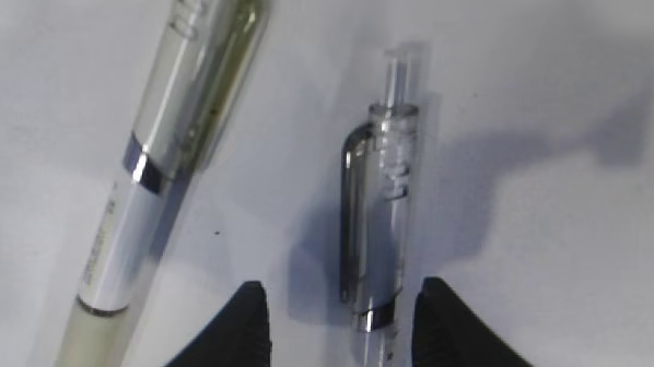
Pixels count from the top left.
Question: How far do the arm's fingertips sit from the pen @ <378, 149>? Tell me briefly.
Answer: 3.5 cm.

